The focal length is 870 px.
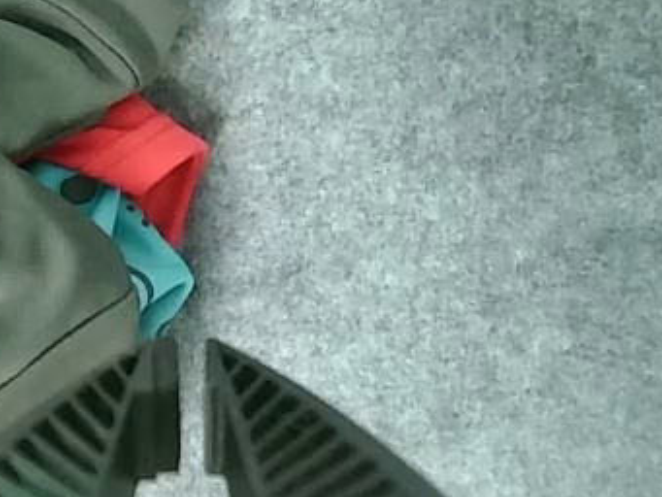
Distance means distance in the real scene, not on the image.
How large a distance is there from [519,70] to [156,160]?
11.1cm

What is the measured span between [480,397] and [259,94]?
0.113 m

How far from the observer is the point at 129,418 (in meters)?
0.114

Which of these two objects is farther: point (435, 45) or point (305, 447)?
point (435, 45)

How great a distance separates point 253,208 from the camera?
0.269 m

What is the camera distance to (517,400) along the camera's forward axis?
273 millimetres

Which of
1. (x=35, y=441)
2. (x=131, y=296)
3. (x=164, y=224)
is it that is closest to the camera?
(x=35, y=441)

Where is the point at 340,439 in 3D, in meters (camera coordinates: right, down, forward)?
(0.001, 0.023, 0.108)

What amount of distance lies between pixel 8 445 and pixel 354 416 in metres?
0.177

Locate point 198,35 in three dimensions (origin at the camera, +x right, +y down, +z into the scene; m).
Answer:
(-0.040, -0.065, 0.264)

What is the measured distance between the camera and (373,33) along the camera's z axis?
264 millimetres

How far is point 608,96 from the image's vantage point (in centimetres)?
26.5

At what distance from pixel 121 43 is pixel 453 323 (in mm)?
128

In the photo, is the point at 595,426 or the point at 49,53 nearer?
the point at 49,53

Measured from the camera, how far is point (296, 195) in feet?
0.881

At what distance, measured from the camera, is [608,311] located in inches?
10.65

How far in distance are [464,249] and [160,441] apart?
0.532 ft

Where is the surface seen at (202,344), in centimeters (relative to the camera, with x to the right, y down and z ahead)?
(-4.0, 3.0, 27.2)

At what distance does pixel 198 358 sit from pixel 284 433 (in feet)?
0.546

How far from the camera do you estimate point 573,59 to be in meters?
0.264

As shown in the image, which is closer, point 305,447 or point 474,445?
point 305,447

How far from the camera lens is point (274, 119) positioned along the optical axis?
0.874 feet

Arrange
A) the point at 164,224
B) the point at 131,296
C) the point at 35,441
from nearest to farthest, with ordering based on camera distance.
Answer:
the point at 35,441
the point at 131,296
the point at 164,224
